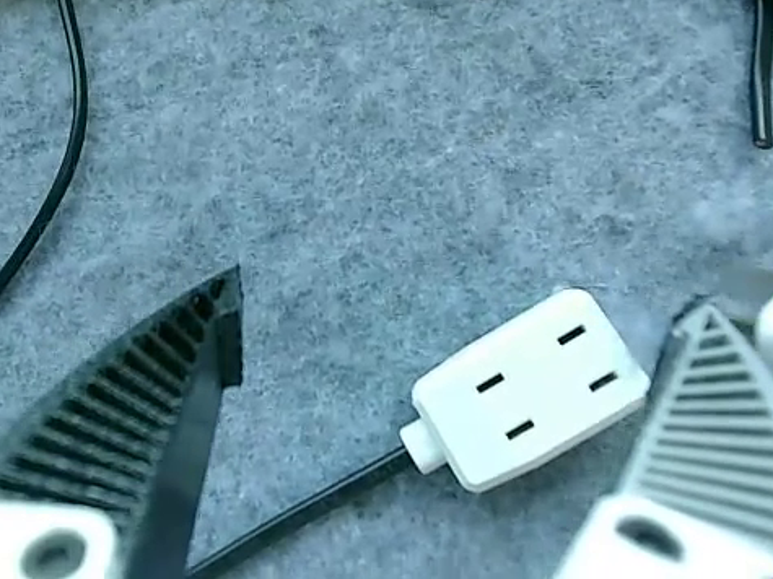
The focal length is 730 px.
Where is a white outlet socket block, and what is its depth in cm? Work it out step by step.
Position in the image: (531, 389)
Edge pixels: (414, 460), (621, 336)
Apparent span = √((621 - 414)² + (460 - 336)²) = 241 px
Actual span ≈ 5.6 cm
Depth = focal length · actual span / apparent span = 730 · 5.6 / 241 = 17.0 cm
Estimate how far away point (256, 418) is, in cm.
19.4
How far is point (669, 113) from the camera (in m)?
0.20
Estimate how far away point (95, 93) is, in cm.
22.1
